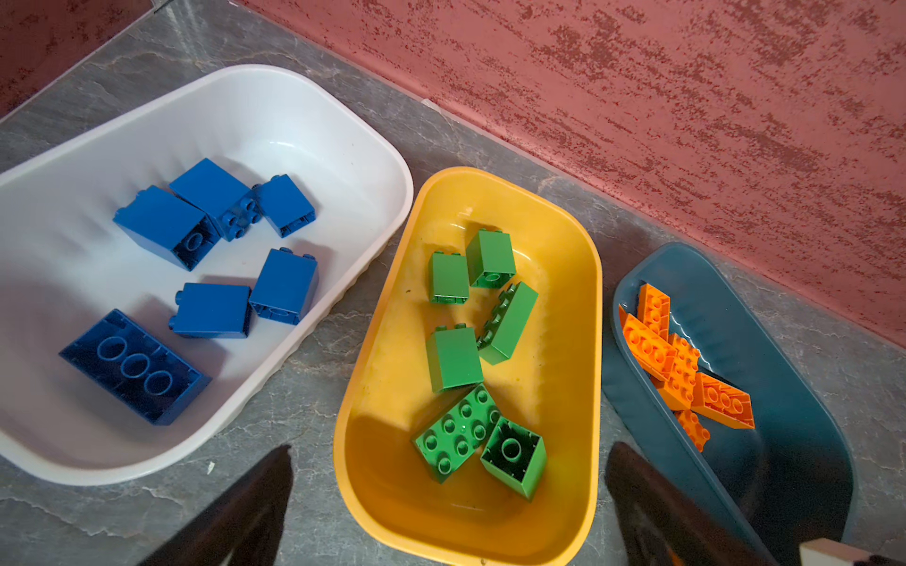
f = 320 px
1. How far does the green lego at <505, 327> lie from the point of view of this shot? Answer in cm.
It's roughly 25.5 centimeters from the lens.
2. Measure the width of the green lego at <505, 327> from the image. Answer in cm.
About 2.8 centimeters, judging by the image.
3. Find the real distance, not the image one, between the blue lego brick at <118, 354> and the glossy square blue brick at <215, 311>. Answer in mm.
Estimated: 53 millimeters.
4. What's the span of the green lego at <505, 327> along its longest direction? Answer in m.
0.070 meters.
